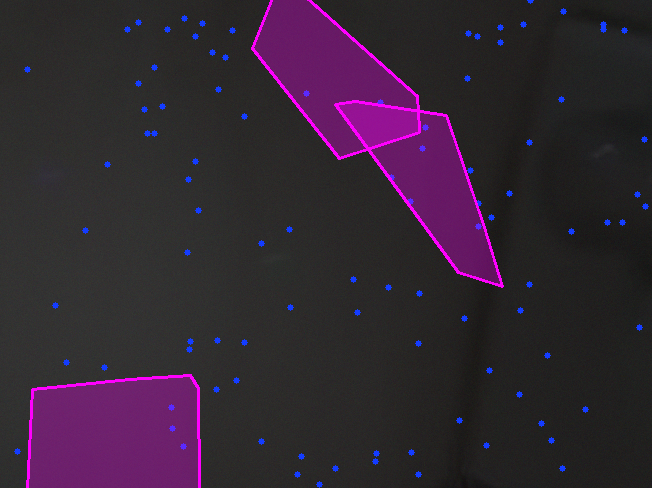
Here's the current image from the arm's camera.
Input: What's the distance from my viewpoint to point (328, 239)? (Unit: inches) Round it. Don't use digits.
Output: Fourteen inches
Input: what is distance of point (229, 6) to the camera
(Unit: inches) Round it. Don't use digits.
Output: Thirteen inches
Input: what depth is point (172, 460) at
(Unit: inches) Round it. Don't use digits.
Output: Fourteen inches
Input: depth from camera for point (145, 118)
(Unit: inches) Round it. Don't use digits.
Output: Thirteen inches
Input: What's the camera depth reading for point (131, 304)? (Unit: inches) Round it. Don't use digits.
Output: Thirteen inches
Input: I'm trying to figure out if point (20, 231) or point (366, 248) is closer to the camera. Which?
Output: Point (20, 231)
